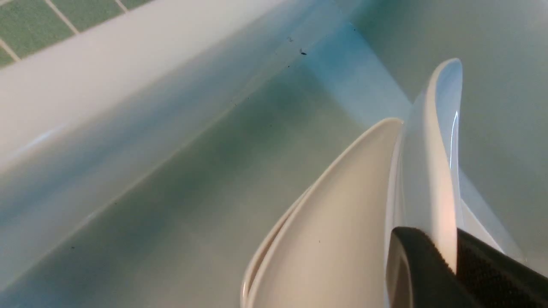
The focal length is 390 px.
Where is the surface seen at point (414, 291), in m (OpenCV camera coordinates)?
(0.031, 0.030, 0.087)

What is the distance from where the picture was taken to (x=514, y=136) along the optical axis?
0.361 metres

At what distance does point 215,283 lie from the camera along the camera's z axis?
241 mm

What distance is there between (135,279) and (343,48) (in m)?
0.280

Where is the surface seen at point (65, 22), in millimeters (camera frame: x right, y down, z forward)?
(-132, -86, 243)

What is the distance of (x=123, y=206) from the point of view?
0.225m

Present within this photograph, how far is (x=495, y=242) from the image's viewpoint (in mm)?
412

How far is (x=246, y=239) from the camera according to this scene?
262mm

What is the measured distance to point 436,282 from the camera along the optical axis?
88mm

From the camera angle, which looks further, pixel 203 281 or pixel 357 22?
pixel 357 22

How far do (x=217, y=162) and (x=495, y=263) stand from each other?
0.659 ft

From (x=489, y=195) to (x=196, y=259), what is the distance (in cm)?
32.5

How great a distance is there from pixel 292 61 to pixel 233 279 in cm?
19.0

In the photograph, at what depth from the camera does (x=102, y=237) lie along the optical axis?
0.214 m

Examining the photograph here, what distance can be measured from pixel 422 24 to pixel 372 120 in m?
0.096

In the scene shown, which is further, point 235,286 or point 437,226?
point 235,286

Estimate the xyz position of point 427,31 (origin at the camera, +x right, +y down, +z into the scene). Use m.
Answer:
(0.137, -0.116, 0.353)

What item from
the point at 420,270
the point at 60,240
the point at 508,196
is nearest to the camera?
the point at 420,270

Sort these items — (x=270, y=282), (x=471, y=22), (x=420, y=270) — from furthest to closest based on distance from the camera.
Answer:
1. (x=471, y=22)
2. (x=270, y=282)
3. (x=420, y=270)

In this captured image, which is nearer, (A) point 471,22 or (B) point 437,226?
(B) point 437,226

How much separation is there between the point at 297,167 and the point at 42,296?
0.607 feet

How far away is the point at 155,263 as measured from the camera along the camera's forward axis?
0.739 ft

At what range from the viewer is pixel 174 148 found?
0.830 feet
